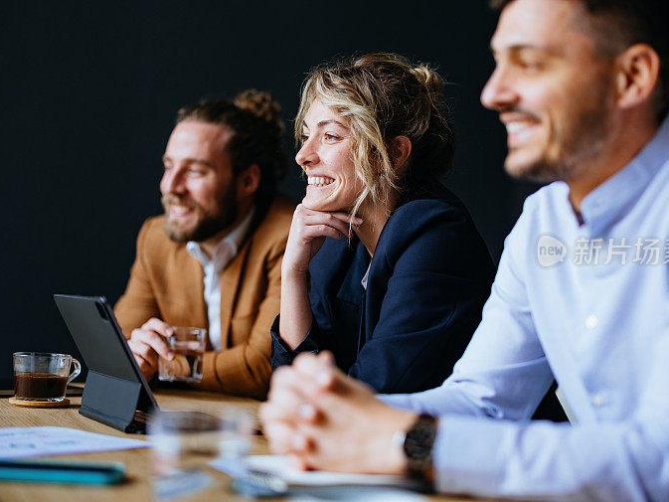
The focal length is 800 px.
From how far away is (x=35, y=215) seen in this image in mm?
3846

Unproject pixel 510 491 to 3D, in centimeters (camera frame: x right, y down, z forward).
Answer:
(20, 27, 89)

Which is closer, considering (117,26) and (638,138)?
(638,138)

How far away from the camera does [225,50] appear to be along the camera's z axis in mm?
4114

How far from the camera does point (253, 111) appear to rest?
323 centimetres

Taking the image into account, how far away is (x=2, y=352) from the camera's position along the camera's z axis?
3.80m

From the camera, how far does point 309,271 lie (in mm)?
2255

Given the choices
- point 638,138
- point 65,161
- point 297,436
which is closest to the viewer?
point 297,436

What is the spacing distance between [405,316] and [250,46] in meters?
2.81

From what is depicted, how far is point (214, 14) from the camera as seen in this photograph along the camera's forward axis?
13.4ft

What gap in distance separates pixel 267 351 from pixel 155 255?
0.82 meters

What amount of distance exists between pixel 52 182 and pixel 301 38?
4.76 feet

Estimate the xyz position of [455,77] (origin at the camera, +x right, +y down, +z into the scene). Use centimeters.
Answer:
(65, -94, 429)

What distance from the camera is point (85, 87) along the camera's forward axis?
3.92 metres

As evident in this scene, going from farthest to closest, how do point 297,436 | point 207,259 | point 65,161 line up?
point 65,161 → point 207,259 → point 297,436

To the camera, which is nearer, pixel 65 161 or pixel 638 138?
pixel 638 138

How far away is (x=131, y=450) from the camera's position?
1188mm

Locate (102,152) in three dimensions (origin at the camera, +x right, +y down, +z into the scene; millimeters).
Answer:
(-1140, -485, 3974)

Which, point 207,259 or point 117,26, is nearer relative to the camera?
point 207,259

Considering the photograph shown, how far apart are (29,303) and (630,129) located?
3.30 meters

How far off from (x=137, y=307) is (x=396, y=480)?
2.05m

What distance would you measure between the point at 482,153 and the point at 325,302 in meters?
2.48

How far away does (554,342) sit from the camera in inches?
50.1
